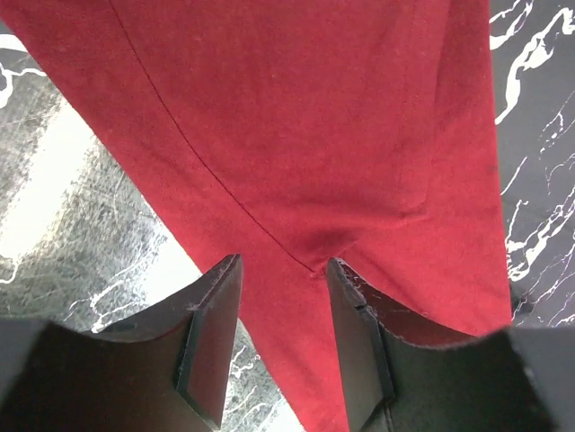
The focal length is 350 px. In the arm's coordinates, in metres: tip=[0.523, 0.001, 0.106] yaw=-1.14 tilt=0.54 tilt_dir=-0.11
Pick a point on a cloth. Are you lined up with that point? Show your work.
Cloth: at (294, 134)
Where the gripper would land: (245, 197)
Gap right in the picture ≈ 0.032 m
Gap up in the picture ≈ 0.038 m
Picture right, in the arm's axes = (cos(yaw), sin(yaw)) = (cos(-1.14), sin(-1.14)) = (0.418, -0.909)
Picture up, in the arm's axes = (-sin(yaw), cos(yaw)) = (0.909, 0.418)
Move = gap right × picture right + gap up × picture up = 0.032 × (0.418, -0.909) + 0.038 × (0.909, 0.418) = (0.048, -0.013) m
Goal = tip + move = (0.523, 0.001) + (0.048, -0.013) = (0.571, -0.012) m
Length of the move = √(0.048² + (-0.013)²) = 0.050 m
Lined up (within 0.02 m)? 0.050 ≥ 0.02, so no
